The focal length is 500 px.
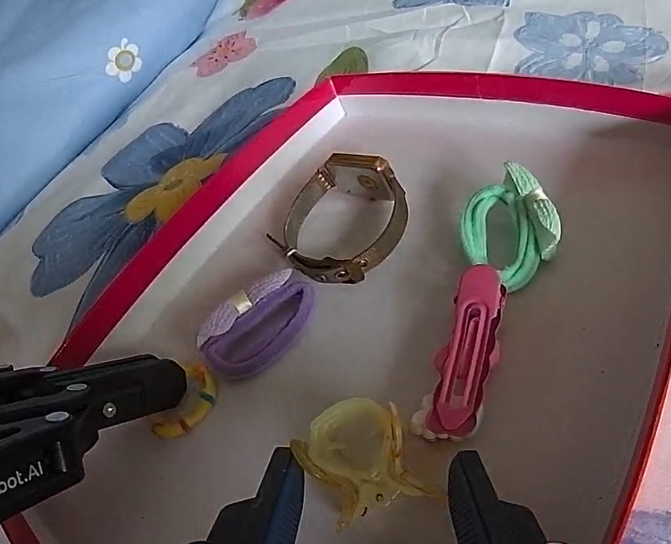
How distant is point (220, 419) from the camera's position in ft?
0.57

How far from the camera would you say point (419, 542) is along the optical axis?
0.12m

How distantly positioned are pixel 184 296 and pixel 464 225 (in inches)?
5.26

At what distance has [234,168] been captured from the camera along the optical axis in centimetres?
25.2

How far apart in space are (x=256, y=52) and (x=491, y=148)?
336 millimetres

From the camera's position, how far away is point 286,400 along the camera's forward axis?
16.9cm

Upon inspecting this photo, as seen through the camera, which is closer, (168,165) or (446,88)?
(446,88)

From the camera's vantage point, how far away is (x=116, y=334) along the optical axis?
0.698 feet

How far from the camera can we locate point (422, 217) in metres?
0.21

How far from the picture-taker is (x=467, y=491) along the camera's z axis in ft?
0.30

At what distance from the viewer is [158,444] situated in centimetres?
17.4

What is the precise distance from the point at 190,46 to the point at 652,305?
59.3 centimetres

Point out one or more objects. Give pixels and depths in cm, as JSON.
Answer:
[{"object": "pink clip", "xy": [464, 359], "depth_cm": 14.4}]

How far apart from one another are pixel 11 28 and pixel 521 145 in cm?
68.0

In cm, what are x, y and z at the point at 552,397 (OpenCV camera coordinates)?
(6.4, 3.6, 13.2)

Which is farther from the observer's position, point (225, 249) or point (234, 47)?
point (234, 47)

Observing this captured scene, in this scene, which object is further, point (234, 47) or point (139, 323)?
point (234, 47)

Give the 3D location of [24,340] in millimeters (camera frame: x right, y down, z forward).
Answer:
(-220, 41, 297)
